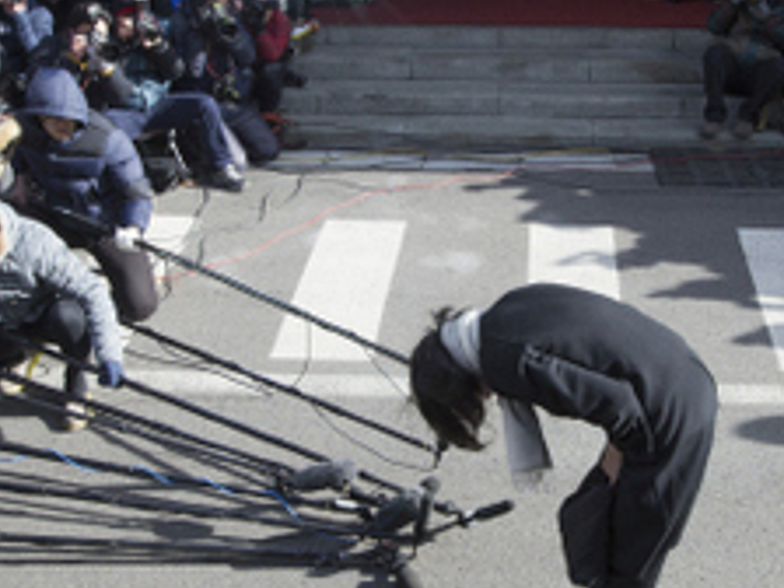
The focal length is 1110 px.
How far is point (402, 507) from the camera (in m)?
4.020
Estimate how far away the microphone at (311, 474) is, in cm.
403.1
